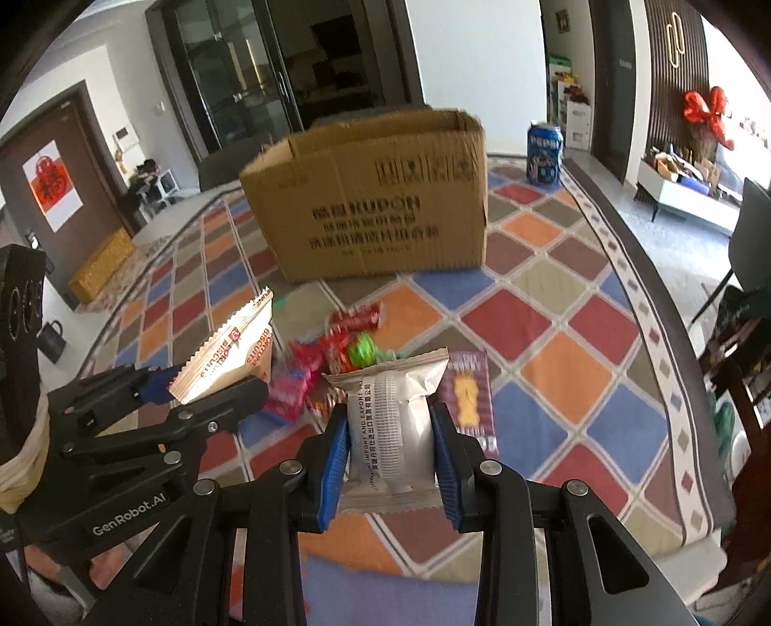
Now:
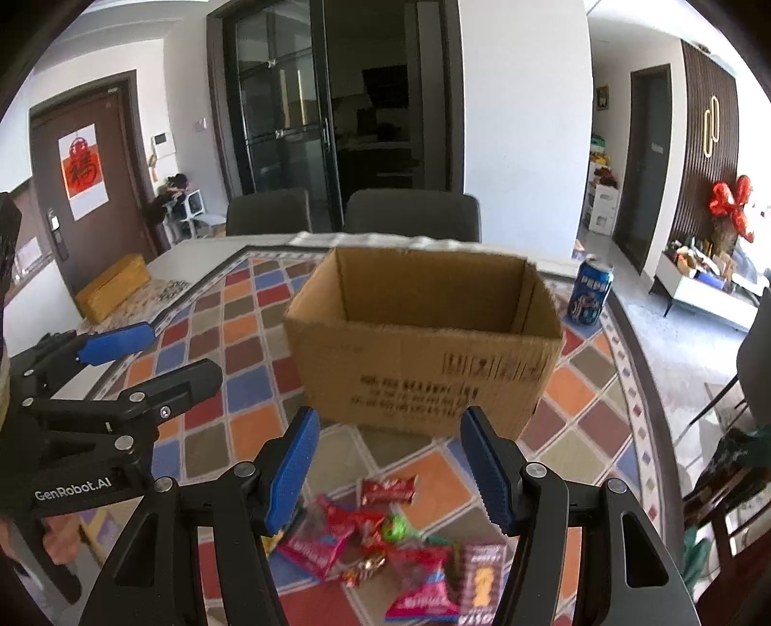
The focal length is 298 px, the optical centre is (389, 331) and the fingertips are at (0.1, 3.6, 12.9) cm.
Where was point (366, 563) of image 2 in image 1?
[335, 390]
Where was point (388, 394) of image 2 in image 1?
[340, 225]
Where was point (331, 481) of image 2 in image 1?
[301, 327]
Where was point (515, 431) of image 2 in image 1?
[476, 250]
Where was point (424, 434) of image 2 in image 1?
[388, 271]
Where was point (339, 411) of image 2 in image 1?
[305, 264]
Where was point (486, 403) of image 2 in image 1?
[432, 214]
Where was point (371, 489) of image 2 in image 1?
[336, 320]
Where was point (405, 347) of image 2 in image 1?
[340, 164]
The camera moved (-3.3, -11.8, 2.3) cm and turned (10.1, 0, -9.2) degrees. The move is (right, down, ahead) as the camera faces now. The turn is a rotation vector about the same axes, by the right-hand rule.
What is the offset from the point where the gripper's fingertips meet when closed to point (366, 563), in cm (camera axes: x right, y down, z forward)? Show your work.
Same point in image 1: (335, 390)
Lens distortion: too large to triangulate
Depth ≈ 19.3 cm
Right of the camera ≈ -1.9 cm
Down from the camera ≈ 19.4 cm
Offset = (right, down, depth) - fingertips = (-1.9, 19.4, 19.3) - (0.1, 3.6, 12.9) = (-2.0, 15.8, 6.4) cm
Between the fingers? no
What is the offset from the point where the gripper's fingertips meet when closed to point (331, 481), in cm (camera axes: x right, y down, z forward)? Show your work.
Same point in image 1: (301, 327)
Lens distortion: too large to triangulate
Depth ≈ 27.2 cm
Right of the camera ≈ -5.9 cm
Down from the camera ≈ 15.3 cm
Offset = (right, down, depth) - fingertips = (-5.9, 15.3, 27.2) - (0.1, 3.6, 12.9) = (-6.0, 11.7, 14.3) cm
Between the fingers? no
